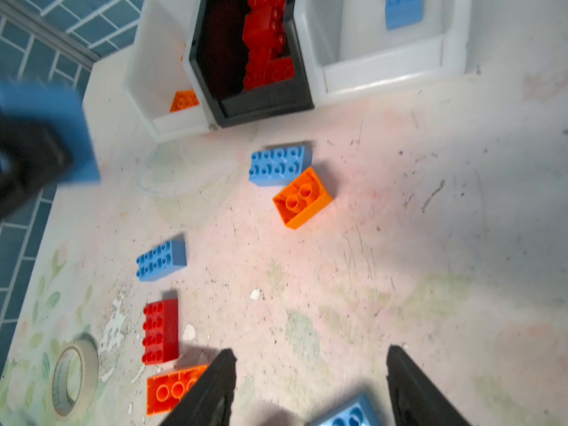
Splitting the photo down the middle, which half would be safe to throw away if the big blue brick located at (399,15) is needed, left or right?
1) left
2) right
1
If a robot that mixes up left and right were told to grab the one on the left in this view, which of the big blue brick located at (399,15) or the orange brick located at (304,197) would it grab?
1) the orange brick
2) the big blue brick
2
